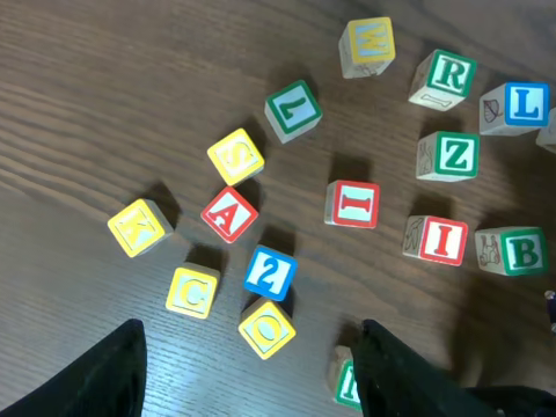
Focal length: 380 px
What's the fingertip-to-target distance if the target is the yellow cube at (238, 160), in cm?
Around 17.6 cm

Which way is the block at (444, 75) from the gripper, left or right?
Right

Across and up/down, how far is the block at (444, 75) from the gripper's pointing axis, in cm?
Right by 13.7 cm, then up by 4.1 cm

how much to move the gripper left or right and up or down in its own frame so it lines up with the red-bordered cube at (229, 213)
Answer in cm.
Left by 1.1 cm, then down by 4.4 cm

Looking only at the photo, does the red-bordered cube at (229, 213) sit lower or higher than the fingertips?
Higher

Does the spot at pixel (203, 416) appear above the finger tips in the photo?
No

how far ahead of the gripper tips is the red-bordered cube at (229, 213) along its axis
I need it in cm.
Around 15.8 cm

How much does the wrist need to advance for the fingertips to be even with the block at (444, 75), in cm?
Around 20.2 cm

